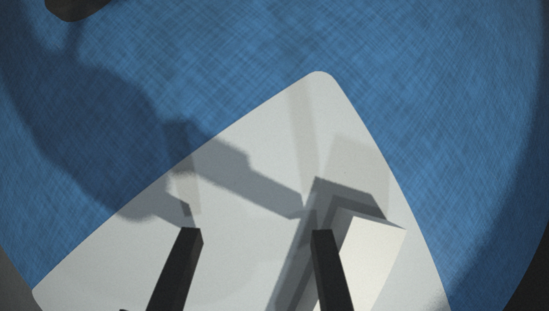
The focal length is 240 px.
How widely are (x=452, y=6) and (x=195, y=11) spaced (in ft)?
0.757

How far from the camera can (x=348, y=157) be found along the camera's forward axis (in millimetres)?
140

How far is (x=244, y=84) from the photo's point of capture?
0.134 metres

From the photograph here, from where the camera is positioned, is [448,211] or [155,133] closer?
[155,133]

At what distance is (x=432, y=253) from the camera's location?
0.150 metres

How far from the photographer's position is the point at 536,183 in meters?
0.172

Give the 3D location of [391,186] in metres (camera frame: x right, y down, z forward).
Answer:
(0.078, 0.021, 0.144)

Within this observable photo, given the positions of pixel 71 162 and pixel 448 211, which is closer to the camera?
pixel 71 162

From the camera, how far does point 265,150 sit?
13.5 centimetres

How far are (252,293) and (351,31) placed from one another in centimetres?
18.5

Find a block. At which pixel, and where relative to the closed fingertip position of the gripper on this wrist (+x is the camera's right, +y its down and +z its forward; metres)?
[360, 257], offset (0.058, 0.013, -0.005)

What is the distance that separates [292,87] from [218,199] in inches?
3.07

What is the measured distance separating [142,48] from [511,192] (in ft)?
1.179

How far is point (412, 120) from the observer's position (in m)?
0.146

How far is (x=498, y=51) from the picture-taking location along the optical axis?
0.524 feet

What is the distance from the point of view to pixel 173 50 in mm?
129

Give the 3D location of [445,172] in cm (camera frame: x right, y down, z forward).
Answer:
(13.2, 1.3, 15.0)
